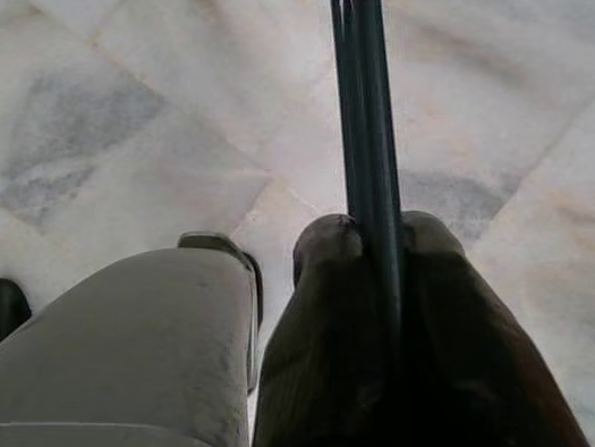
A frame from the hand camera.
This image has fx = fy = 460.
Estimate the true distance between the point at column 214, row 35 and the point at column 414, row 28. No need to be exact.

280 millimeters

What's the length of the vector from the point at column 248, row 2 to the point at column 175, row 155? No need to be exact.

234 millimeters

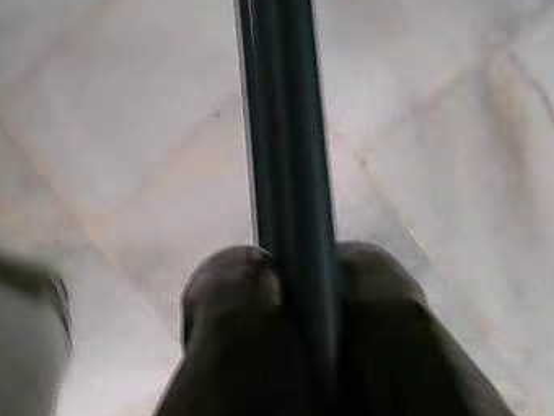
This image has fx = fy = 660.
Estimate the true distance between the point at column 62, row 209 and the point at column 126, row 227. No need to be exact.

61 millimeters

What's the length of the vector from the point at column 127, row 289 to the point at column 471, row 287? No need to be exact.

357 millimeters

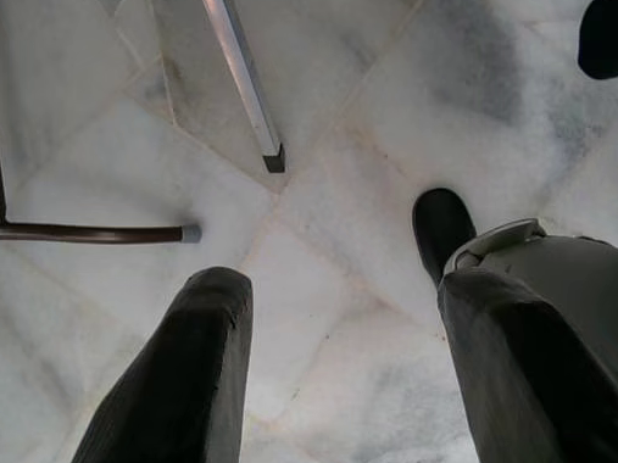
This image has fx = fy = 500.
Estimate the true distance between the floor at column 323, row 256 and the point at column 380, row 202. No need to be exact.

102 millimeters

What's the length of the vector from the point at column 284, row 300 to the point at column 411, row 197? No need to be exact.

216 millimeters

